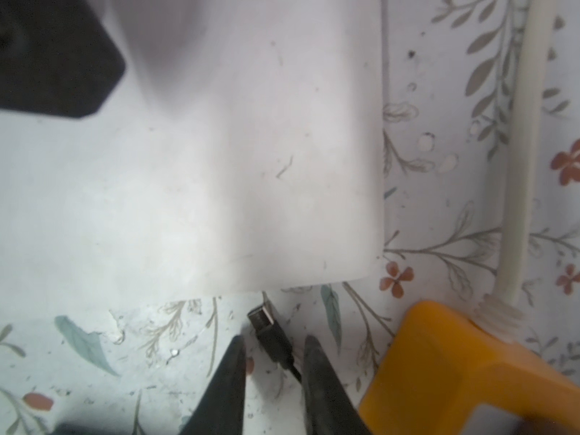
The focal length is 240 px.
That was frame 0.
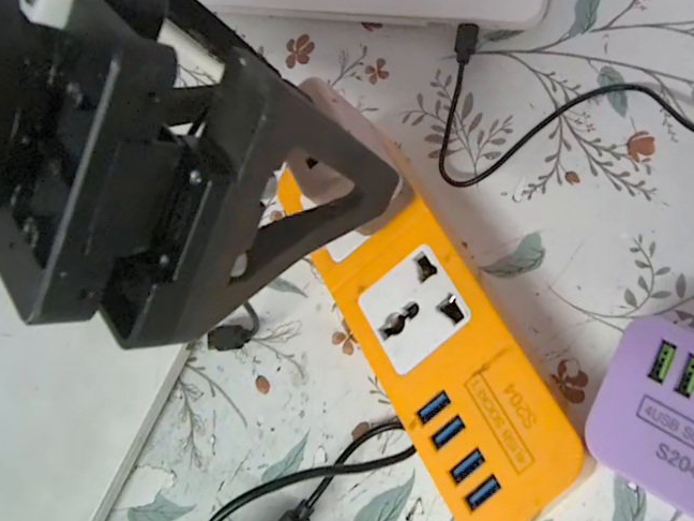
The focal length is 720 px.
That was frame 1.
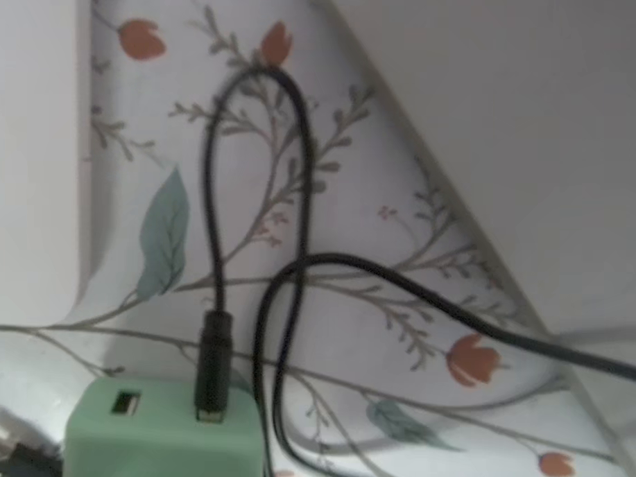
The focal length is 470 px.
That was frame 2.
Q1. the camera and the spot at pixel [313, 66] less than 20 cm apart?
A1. yes

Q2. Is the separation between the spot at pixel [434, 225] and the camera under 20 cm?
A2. yes

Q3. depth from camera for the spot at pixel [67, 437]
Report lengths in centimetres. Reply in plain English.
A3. 7.8 cm from the camera.

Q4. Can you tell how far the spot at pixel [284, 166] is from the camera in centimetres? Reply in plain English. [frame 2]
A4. 10.4 cm, roughly.

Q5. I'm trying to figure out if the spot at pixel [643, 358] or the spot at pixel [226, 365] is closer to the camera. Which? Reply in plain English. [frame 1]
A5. The spot at pixel [643, 358], by the look of it.

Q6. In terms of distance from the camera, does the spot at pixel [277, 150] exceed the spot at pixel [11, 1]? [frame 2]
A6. yes

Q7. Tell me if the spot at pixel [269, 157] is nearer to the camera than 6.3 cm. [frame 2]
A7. no

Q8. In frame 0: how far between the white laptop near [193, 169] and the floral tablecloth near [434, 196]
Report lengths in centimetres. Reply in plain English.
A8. 8.8 cm or so.

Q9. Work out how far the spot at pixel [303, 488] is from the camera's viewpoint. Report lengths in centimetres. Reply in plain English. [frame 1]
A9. Looks like 30.8 cm.

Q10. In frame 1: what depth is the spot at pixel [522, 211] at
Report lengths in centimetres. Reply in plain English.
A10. The depth is 29.1 cm.

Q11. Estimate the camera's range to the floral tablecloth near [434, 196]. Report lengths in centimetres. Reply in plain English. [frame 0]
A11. The depth is 9.7 cm.

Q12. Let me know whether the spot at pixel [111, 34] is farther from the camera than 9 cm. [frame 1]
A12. yes

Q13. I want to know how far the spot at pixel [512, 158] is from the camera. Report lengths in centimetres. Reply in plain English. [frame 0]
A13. 9.5 cm.

